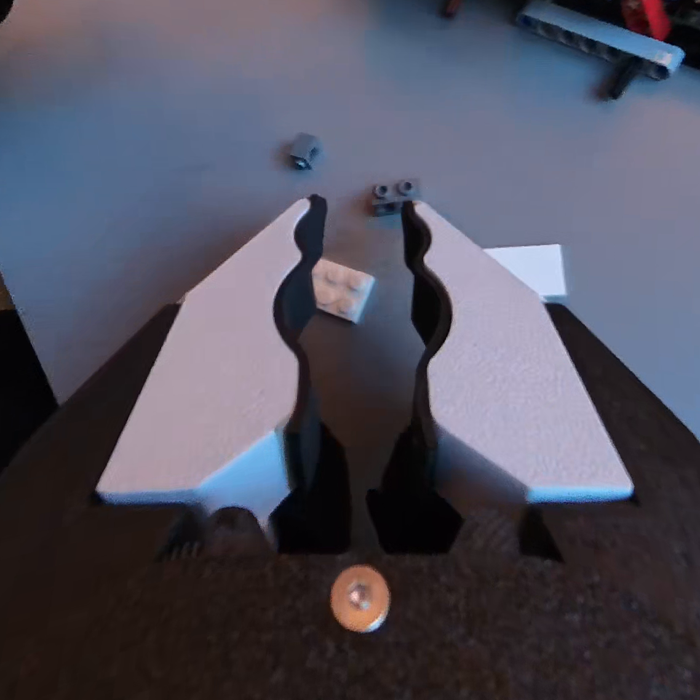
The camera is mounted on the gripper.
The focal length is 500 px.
**Question:** is the point at (123, 335) more distant from the lens than the point at (643, 87)
Format: JSON
**Answer:** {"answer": true}

**Question:** is the point at (397, 577) more distant from the lens than the point at (111, 288)
Format: JSON
**Answer:** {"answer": false}

**Question:** is the point at (301, 425) more distant from the lens than the point at (668, 164)
Format: JSON
**Answer:** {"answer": false}

**Question:** I need the actual distance from the point at (668, 164) to the point at (301, 425), not the on-screen one. Answer in millimetres. Format: JSON
**Answer:** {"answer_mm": 142}

**Question:** distance camera the point at (341, 219)
Answer in millimetres. Format: JSON
**Answer:** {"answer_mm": 167}

**Question:** Distance, the point at (123, 335) to the point at (643, 87)? Answer in millimetres. Format: JSON
**Answer:** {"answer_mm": 198}

